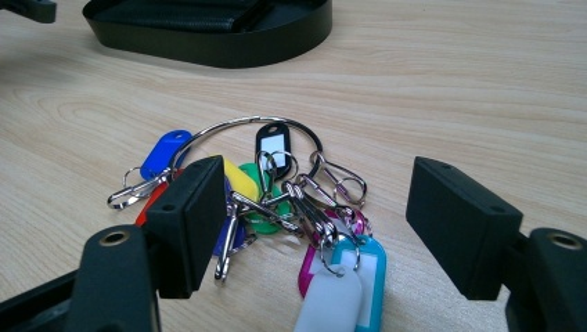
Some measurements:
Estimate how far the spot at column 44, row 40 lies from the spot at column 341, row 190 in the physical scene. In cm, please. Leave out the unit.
40.7
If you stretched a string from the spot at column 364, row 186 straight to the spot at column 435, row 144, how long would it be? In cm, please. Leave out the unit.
5.8
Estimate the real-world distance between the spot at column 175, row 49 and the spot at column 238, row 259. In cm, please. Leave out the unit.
21.5
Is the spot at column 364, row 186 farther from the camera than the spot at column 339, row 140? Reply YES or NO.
NO
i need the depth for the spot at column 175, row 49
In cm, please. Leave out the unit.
26.9
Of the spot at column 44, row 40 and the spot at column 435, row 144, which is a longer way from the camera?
spot at column 44, row 40
